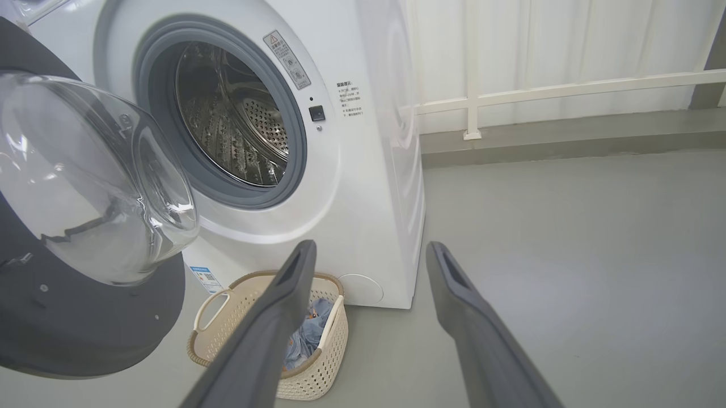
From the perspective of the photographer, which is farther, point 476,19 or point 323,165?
point 476,19

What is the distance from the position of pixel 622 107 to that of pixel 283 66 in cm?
139.0

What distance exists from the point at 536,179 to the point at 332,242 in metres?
0.840

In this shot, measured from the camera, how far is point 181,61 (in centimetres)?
51.5

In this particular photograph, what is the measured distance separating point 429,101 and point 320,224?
3.202 feet

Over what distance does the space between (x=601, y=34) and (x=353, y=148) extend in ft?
3.805

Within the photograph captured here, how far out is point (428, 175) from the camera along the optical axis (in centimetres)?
120.0

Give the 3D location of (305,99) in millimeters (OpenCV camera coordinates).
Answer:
(-87, -191, 425)

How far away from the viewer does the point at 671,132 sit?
36.24 inches

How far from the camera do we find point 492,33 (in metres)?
1.057

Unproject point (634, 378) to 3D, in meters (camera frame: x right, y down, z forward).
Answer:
(0.457, 0.258, 0.443)

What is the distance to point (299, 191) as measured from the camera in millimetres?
533

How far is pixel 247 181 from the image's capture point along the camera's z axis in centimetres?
65.1

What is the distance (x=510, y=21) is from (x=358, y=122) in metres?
1.034

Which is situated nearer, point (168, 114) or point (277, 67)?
point (277, 67)

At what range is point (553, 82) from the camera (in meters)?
1.089

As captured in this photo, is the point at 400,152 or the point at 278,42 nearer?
the point at 278,42

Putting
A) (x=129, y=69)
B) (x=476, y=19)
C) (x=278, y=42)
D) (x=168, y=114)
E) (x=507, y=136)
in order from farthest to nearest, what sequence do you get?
(x=507, y=136)
(x=476, y=19)
(x=168, y=114)
(x=129, y=69)
(x=278, y=42)

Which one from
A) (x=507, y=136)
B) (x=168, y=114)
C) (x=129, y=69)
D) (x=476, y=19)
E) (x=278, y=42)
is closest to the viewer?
(x=278, y=42)

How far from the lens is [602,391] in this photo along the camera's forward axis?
0.440 metres

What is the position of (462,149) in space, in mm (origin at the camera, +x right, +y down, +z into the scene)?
(416, -315, 1160)

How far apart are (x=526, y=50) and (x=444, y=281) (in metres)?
1.334

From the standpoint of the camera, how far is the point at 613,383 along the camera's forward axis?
446 mm
